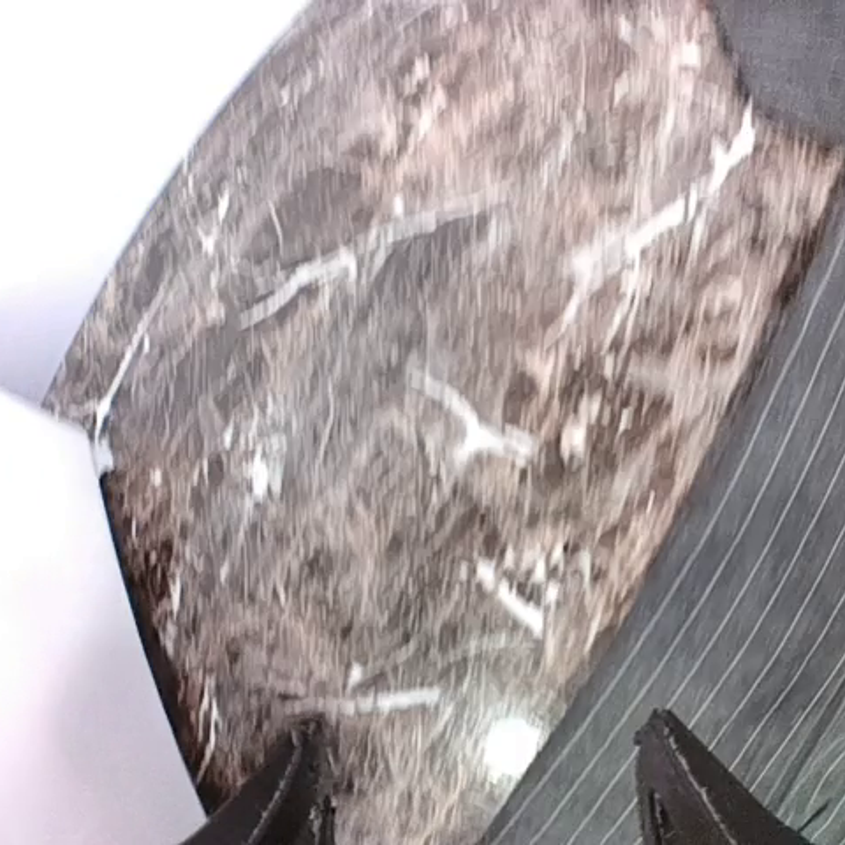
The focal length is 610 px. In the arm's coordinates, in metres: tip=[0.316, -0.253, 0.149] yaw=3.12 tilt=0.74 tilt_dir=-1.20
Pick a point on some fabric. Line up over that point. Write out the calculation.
Fabric: at (842, 620)
Where the gripper would land: (604, 647)
Gap right in the picture ~ 0.092 m
Gap up in the picture ~ 0.003 m
Picture right, in the arm's axes = (cos(yaw), sin(yaw)) = (cos(3.12), sin(3.12)) = (-1.000, 0.022)
Picture up, in the arm's axes = (-sin(yaw), cos(yaw)) = (-0.022, -1.000)
Move = gap right * picture right + gap up * picture up = 0.092 * (-1.000, 0.022) + 0.003 * (-0.022, -1.000) = (-0.092, -0.001) m
Target = tip + move = (0.316, -0.253) + (-0.092, -0.001) = (0.224, -0.254) m
Length of the move = sqrt((-0.092)**2 + (-0.001)**2) = 0.092 m
Lined up to begin with (within 0.02 m)? 0.092 >= 0.02, so no
